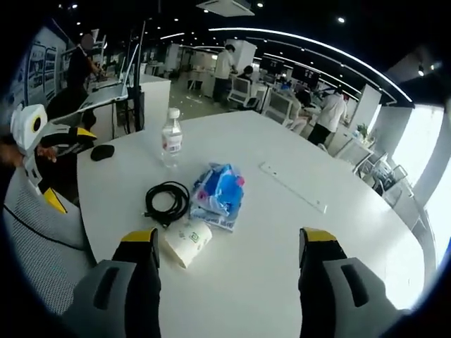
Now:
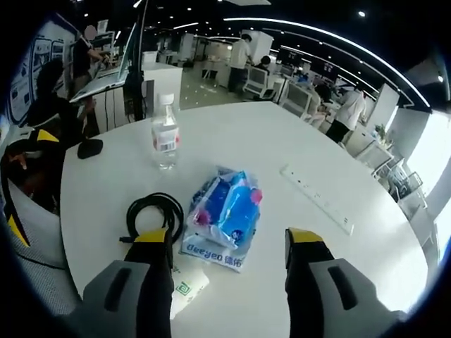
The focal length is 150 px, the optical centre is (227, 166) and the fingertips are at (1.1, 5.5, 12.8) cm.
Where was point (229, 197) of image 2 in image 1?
[220, 181]
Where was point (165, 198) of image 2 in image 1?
[174, 186]
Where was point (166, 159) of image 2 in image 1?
[172, 158]
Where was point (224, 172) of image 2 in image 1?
[215, 166]
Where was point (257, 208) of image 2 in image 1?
[241, 189]
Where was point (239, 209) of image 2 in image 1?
[228, 189]
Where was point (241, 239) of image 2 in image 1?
[231, 209]
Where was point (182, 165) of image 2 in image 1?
[184, 163]
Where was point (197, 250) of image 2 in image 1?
[200, 217]
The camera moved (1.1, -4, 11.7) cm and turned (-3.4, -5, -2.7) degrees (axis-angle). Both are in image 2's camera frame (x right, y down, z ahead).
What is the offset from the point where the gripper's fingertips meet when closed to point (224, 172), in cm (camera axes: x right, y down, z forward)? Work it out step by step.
In image 1: (215, 166)
Lens distortion: small
Corrected for the turn = (215, 166) rotated by (3.4, 5, 2.7) degrees = (228, 157)
Shift in y = 157 - 172 = -15 px
Pixels from centre = 157 - 166 = -9 px
Depth = (focal length * move down - pixels from centre * move ahead) / shift = (150 * (-4) - (-9) * 11.7) / (-15) = (-600 - (-105.3)) / (-15) = -494.7 / (-15) = 33.0 cm
Right of the camera = (x - centre x) * depth / focal length = (224 - 227) * 33.0 / 150 = -0.7 cm
Down from the camera = (y - centre y) * depth / focal length = (172 - 166) * 33.0 / 150 = 1.3 cm
From the fingertips = (right, down, depth) - fingertips = (-0.7, 1.3, 33.0) - (1.1, 5.5, 12.8) = (-1.8, -4.2, 20.2) cm
Between the fingers? no
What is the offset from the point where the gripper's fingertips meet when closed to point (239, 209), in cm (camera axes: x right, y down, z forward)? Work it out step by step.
In image 1: (228, 189)
Lens distortion: small
Corrected for the turn = (228, 189) rotated by (3.4, 5, 2.7) degrees = (240, 180)
Shift in y = 180 - 209 = -29 px
Pixels from centre = 180 - 166 = 14 px
Depth = (focal length * move down - pixels from centre * move ahead) / shift = (150 * (-4) - 14 * 11.7) / (-29) = (-600 - 163.8) / (-29) = -763.8 / (-29) = 26.3 cm
Right of the camera: about 2.1 cm
Down from the camera: about 7.8 cm
From the fingertips = (right, down, depth) - fingertips = (2.1, 7.8, 26.3) - (1.1, 5.5, 12.8) = (1.0, 2.3, 13.5) cm
Between the fingers? no
